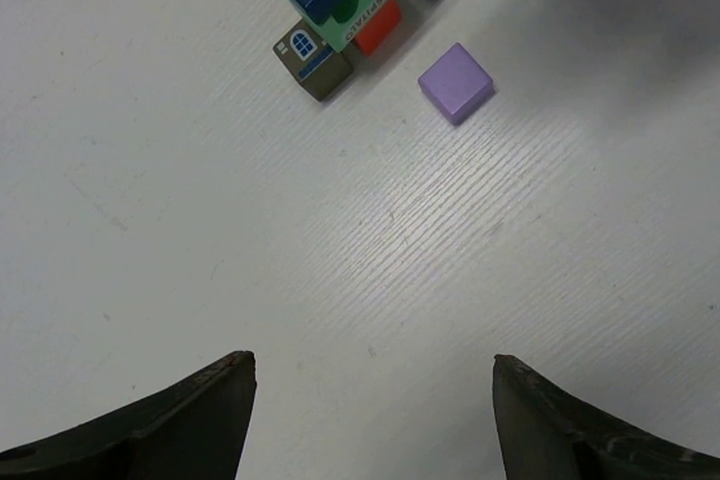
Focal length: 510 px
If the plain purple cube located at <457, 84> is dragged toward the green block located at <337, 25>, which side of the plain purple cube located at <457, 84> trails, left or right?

right

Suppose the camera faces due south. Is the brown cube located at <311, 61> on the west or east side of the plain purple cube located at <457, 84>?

east

